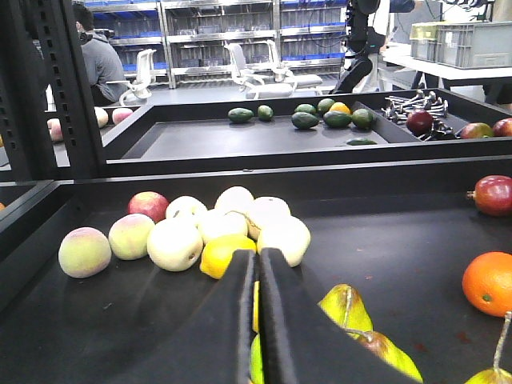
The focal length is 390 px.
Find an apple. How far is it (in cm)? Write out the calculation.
Position in the image: (174, 242)
Edges: (153, 228), (195, 261)
Apparent size = sqrt((195 - 153)^2 + (261 - 228)^2) = 53 px
Actual size ≈ 8.3 cm
Depth = focal length * actual size / apparent size = 390 * 8.3 / 53 = 61.1 cm
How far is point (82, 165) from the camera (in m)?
0.86
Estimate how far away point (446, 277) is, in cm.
57.8
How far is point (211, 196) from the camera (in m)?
0.85
